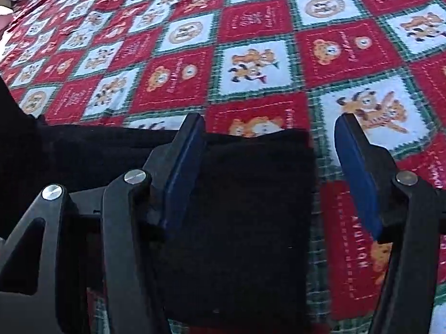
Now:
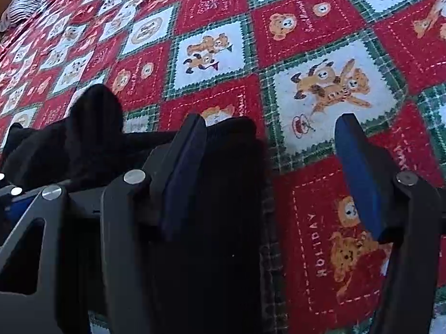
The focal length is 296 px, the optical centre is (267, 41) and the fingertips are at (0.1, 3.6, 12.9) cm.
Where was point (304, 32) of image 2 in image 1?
[347, 61]
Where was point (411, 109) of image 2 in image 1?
[443, 138]
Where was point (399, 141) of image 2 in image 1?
[433, 161]
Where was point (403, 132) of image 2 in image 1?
[436, 155]
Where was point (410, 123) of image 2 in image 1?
[442, 149]
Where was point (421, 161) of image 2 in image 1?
out of view
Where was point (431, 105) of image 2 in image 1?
out of view
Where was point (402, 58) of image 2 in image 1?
[434, 96]
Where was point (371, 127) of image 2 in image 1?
[407, 149]
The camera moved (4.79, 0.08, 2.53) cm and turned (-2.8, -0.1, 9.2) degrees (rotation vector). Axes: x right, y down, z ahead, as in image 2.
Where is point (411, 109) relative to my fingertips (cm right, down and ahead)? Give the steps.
Same point in image 1: (443, 138)
Lens distortion: too large to triangulate
Depth by eye: about 14.1 cm
Right of the camera: about 7.6 cm
Down from the camera: about 3.6 cm
From the fingertips = (right, down, depth) - fingertips = (7.6, 3.6, 14.1) - (0.1, 3.6, 12.9) = (7.5, 0.0, 1.2) cm
Is that point where the fingertips would close? no
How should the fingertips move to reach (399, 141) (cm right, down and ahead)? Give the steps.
Same point in image 1: (433, 161)
Lens distortion: too large to triangulate
Depth by eye: about 13.2 cm
Right of the camera: about 6.6 cm
Down from the camera: about 5.0 cm
From the fingertips = (right, down, depth) - fingertips = (6.6, 5.0, 13.2) - (0.1, 3.6, 12.9) = (6.5, 1.4, 0.3) cm
Is that point where the fingertips would close? no
